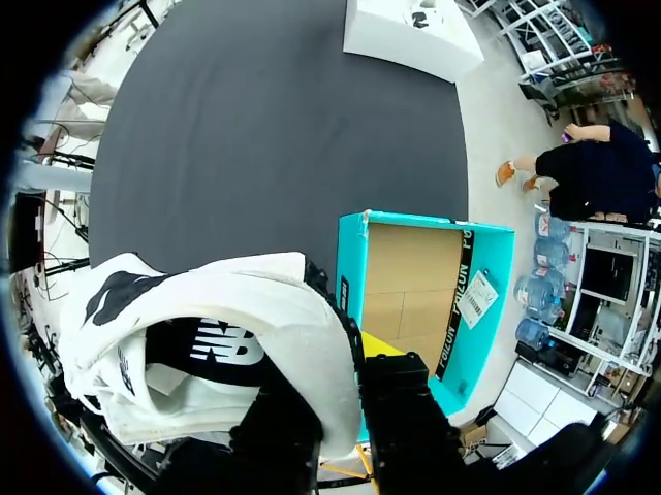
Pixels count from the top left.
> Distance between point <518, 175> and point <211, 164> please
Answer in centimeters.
225.1 cm
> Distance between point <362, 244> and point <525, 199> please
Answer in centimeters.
217.0 cm
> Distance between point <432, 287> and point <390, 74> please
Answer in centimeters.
49.9 cm
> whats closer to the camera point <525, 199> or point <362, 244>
point <362, 244>
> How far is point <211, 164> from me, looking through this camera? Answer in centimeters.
32.1 cm
